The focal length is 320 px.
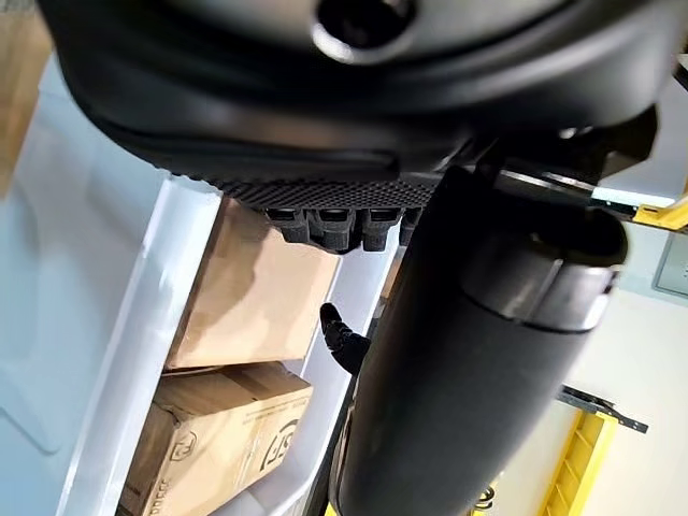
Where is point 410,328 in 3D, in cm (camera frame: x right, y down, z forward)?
(1.1, 1.2, 6.6)

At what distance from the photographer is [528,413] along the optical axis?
0.066 m

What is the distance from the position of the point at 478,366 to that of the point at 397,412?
0.073 ft

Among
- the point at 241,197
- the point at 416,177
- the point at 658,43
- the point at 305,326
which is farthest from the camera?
the point at 305,326

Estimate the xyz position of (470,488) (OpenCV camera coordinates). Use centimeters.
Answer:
(2.7, 5.2, 7.7)

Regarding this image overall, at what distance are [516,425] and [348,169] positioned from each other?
0.062 m

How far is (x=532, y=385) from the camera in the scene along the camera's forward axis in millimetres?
63

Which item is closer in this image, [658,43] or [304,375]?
[658,43]

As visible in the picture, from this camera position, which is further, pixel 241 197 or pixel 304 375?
pixel 304 375

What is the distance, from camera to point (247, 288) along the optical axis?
33.9 cm

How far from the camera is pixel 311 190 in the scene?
9.0 centimetres

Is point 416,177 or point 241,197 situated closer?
point 416,177

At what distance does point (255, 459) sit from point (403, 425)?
15.55 inches

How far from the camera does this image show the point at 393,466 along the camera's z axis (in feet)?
0.253

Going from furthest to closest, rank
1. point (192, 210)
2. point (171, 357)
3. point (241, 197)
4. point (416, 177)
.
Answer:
1. point (171, 357)
2. point (192, 210)
3. point (241, 197)
4. point (416, 177)

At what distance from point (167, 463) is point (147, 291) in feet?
0.549

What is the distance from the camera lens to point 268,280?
362 millimetres

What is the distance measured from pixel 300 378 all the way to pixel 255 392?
11.6 cm

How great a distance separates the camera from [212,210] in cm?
20.2

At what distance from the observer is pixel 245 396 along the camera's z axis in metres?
0.353

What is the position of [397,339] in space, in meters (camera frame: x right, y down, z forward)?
(0.008, 0.015, 0.069)

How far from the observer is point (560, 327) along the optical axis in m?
0.057
